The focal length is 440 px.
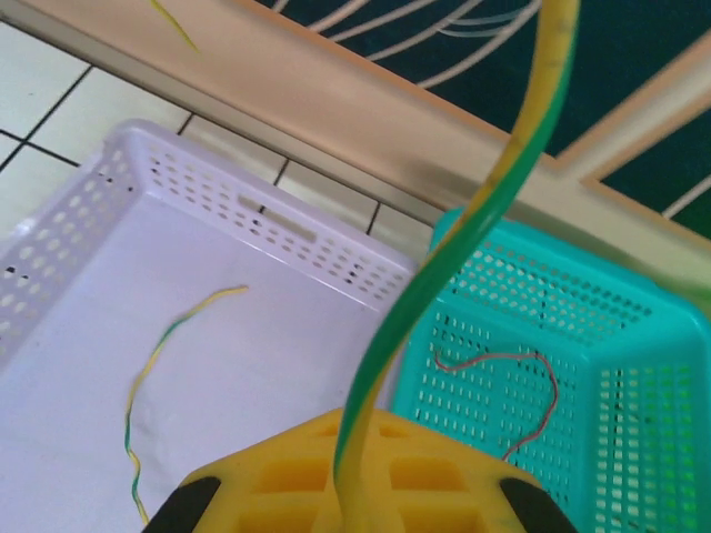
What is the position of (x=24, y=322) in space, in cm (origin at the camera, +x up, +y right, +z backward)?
(-3.7, -22.9, -30.3)

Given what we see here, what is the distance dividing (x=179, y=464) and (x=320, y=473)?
0.958 feet

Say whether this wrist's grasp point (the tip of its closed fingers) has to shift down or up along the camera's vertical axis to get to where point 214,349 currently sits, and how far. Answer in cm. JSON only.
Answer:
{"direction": "down", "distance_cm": 2.9}

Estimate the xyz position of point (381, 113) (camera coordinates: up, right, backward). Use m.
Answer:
(0.140, 0.026, -0.397)

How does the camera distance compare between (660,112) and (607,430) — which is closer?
(660,112)

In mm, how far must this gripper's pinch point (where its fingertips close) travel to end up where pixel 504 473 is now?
36

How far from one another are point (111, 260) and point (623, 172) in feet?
1.391

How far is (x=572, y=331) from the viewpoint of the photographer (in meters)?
0.418

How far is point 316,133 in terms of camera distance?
17.56 inches

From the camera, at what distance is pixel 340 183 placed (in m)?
0.454

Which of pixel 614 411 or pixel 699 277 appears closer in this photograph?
pixel 614 411

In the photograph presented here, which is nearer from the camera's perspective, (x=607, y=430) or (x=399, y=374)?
(x=399, y=374)

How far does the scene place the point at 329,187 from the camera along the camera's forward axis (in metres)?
0.432

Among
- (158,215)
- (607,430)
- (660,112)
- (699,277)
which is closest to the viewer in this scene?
(660,112)

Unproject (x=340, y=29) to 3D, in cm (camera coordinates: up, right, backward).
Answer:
(18.5, -1.0, -33.7)

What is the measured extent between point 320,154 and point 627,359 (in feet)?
1.174

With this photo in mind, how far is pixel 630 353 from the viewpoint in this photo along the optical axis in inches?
15.96

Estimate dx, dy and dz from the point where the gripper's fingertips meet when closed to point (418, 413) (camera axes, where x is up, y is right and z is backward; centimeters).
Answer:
(-9.0, 5.4, -28.4)

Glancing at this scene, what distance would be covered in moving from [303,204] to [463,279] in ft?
0.532

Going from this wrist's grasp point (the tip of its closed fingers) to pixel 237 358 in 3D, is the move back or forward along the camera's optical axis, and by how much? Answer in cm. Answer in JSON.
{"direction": "forward", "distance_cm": 25.6}

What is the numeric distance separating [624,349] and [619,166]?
0.172 meters

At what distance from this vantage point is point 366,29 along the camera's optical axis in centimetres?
33.0

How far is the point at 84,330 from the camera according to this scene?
32.5 cm

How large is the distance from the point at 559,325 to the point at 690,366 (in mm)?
104

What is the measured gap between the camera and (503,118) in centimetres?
35.6

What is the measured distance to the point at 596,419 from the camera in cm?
41.0

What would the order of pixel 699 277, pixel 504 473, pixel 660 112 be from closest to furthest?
pixel 504 473
pixel 660 112
pixel 699 277
